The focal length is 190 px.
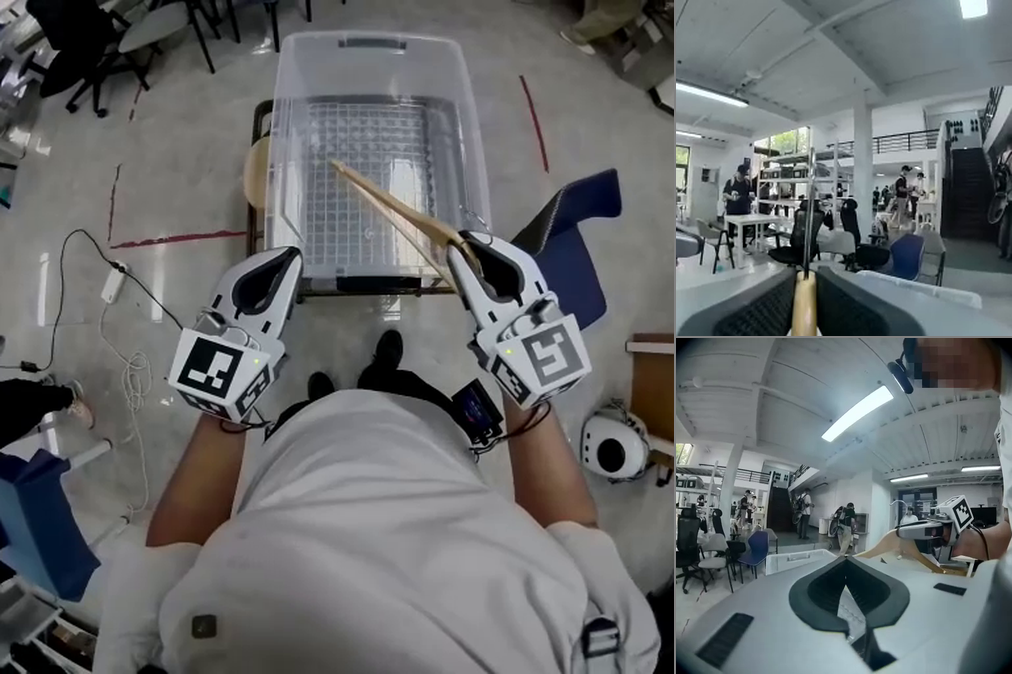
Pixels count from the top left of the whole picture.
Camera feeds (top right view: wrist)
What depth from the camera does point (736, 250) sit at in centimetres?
281.7

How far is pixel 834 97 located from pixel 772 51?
149.7cm

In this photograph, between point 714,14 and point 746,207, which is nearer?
point 714,14

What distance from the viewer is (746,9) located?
1324 millimetres

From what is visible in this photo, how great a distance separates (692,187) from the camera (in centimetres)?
436.6

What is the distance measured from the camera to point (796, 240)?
2.448 m

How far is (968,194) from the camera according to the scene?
5153 millimetres

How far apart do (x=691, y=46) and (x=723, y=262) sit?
3.086m

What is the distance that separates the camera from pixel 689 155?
4365 millimetres

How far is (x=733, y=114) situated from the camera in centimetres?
368.6

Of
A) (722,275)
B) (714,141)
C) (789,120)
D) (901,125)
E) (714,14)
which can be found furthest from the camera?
(901,125)

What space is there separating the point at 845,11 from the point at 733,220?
294.7 centimetres

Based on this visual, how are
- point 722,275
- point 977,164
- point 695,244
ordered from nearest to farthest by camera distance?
1. point 695,244
2. point 722,275
3. point 977,164

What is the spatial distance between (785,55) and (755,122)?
8.798 ft

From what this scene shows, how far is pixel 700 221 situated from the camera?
2.129m

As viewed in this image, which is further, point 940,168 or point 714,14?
point 940,168

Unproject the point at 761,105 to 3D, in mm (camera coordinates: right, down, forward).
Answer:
(-1476, -1159, 3172)

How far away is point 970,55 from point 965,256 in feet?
9.552

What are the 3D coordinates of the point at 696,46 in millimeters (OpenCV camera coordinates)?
(-1647, -1461, 1606)

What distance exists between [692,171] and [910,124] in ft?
28.334

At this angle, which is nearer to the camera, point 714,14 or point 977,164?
point 714,14

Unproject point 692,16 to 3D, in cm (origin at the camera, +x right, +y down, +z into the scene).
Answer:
(-139.0, -150.9, 121.7)

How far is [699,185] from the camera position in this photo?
4507 mm
